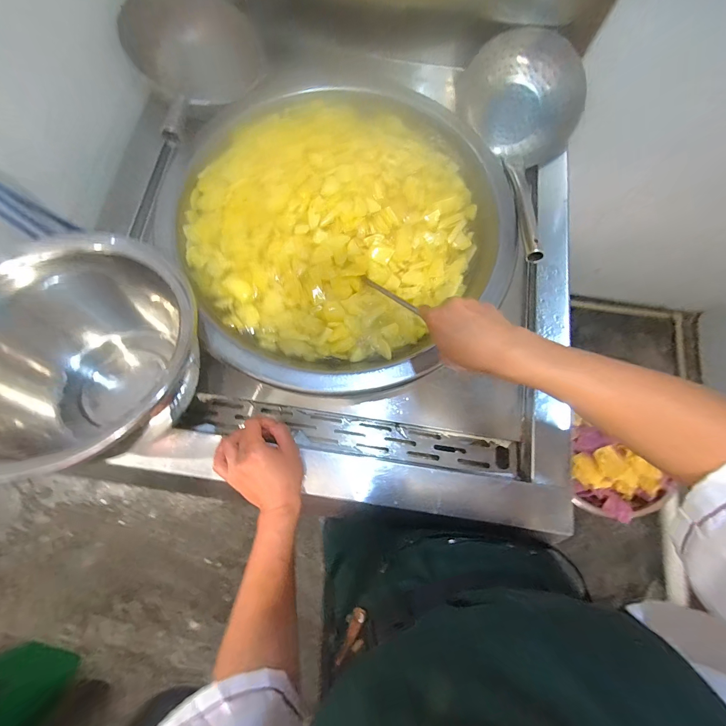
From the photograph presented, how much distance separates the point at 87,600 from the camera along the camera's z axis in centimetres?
116.5

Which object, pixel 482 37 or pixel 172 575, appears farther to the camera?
pixel 172 575

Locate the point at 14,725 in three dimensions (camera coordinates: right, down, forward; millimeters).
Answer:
(-971, 1010, 938)

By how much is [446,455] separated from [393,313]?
0.243 m

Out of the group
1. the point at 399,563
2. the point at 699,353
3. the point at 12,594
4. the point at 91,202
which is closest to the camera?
the point at 399,563

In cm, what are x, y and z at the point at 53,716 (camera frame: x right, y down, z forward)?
(-92.1, 105.5, 100.4)

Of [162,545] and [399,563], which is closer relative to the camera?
[399,563]

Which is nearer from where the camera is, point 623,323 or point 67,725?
point 67,725

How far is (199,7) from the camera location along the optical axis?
58.0 centimetres

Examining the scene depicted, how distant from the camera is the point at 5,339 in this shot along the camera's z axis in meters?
0.372

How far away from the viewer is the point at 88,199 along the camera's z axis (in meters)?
0.568

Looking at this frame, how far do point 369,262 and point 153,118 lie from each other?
48.6 centimetres

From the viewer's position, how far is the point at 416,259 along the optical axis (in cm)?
59.1

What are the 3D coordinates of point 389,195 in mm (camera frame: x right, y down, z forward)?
(47, -300, 602)

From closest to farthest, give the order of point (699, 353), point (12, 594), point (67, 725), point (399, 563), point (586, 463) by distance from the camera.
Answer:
point (399, 563), point (586, 463), point (67, 725), point (12, 594), point (699, 353)

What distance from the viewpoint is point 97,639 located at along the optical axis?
1.136 meters

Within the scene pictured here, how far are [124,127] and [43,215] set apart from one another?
0.215 meters

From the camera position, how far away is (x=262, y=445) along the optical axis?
0.432 metres

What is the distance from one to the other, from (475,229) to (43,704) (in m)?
1.745

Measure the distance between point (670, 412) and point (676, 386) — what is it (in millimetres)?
21

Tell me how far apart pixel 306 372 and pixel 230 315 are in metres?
0.151

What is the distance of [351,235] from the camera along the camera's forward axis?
0.588 meters

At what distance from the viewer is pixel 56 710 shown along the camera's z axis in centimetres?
101.2
